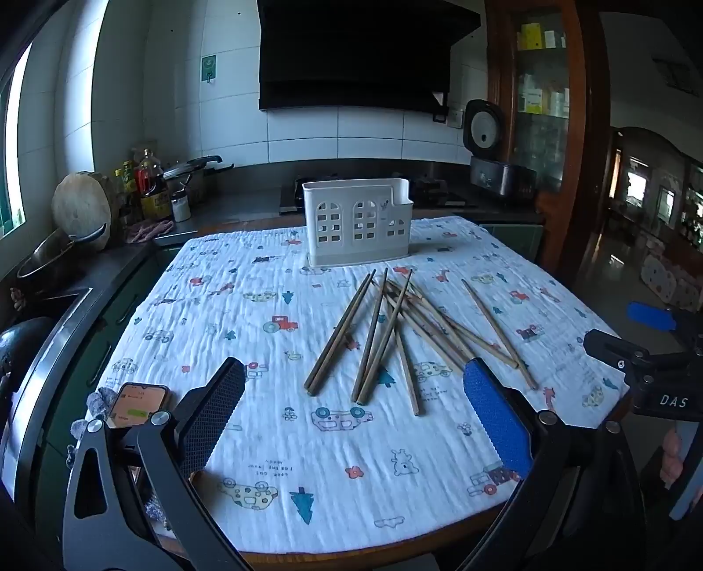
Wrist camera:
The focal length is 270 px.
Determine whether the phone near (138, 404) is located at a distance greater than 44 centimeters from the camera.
no

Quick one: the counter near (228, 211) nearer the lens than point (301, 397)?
no

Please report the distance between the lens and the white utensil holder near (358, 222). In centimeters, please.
45.8 centimeters

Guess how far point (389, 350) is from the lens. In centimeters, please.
31.1 centimeters

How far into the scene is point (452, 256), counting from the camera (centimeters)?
53.8 centimeters

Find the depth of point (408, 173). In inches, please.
51.2 inches

